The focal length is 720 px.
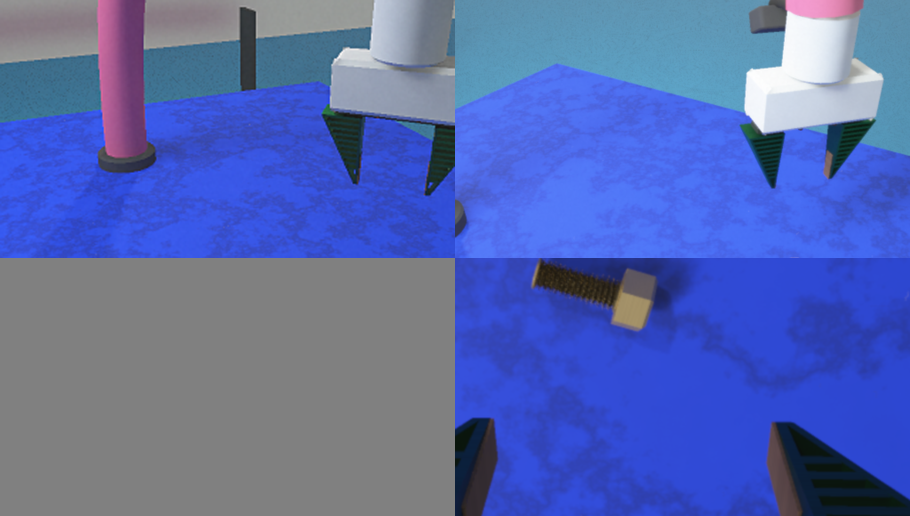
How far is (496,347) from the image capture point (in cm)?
27.1

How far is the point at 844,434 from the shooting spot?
0.294 metres

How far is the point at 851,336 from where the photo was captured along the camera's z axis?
274mm

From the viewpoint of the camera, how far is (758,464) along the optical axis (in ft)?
0.982
